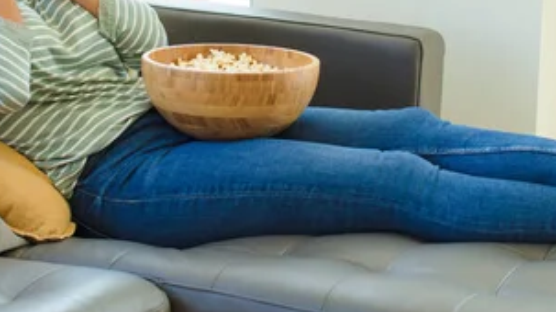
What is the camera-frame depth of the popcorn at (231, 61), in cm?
250.2
